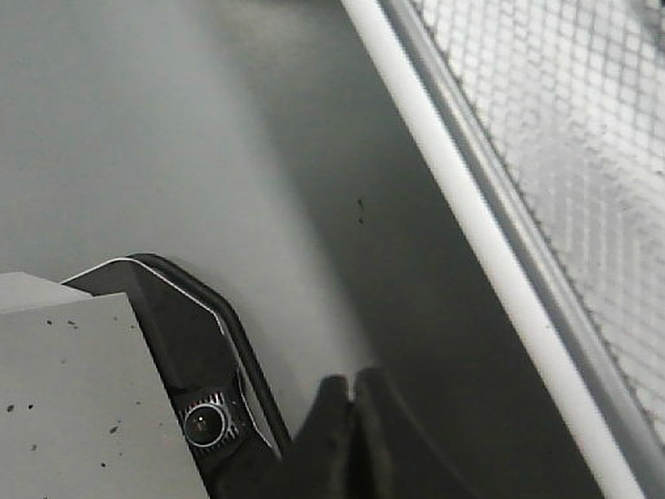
- Depth to the spot at pixel (188, 130), please. (in mm)
- 1046 mm
- Tell me which of the spot at pixel (392, 3) and the desk at pixel (130, 105) sits nearer to the lens.
- The spot at pixel (392, 3)
- I'd like to know the distance between the spot at pixel (589, 460) and the desk at pixel (130, 105). (in mm)
- 1001 mm
- depth from camera for the spot at pixel (190, 195)
(in mm)
- 1022 mm
- Say the depth of the spot at pixel (100, 38). (in mm)
- 1097 mm
- am i right that the spot at pixel (37, 457) is further from camera than the spot at pixel (589, 460)
Return a boolean.
- True
